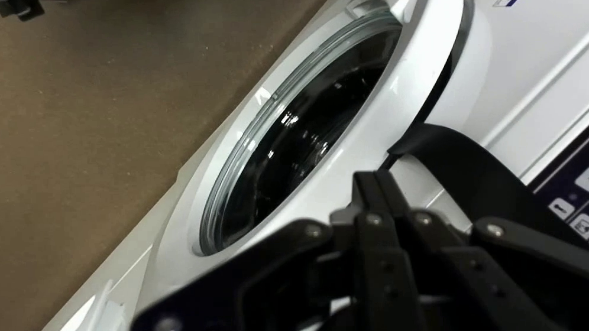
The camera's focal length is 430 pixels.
> Between the spot at pixel (107,103) and the spot at pixel (371,156), which is at greater depth?
It's the spot at pixel (107,103).
> Let me know the depth of the spot at pixel (445,132).
The camera is 12.3 in from the spot at pixel (445,132).
> Tell me the distance between the spot at pixel (152,146) and the spot at pixel (585,180).
40.0 in or so.
> Depth estimate for the spot at pixel (152,146), please.
Roughly 43.5 in.
> Is it the case that the spot at pixel (585,180) is closer to the camera than the spot at pixel (402,18)? (yes/no)
yes
> Depth estimate for the spot at pixel (312,87), please.
Roughly 27.4 in from the viewpoint.
